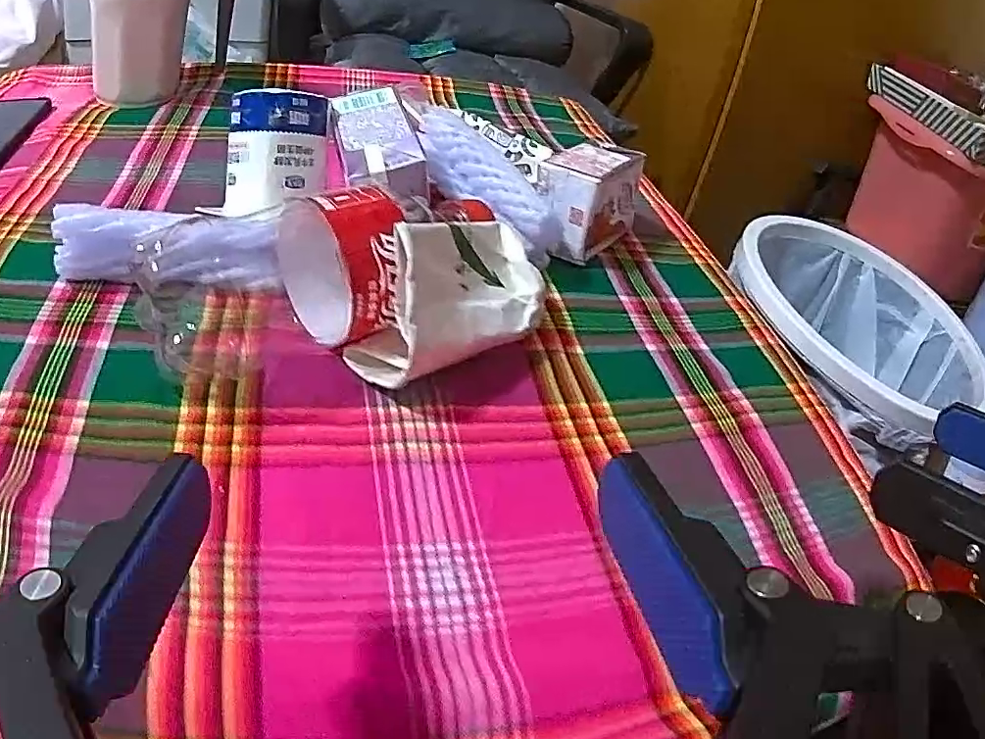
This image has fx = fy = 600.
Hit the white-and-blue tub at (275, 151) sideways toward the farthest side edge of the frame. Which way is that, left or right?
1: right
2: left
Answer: 1
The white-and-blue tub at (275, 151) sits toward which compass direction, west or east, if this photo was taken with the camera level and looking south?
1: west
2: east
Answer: 2
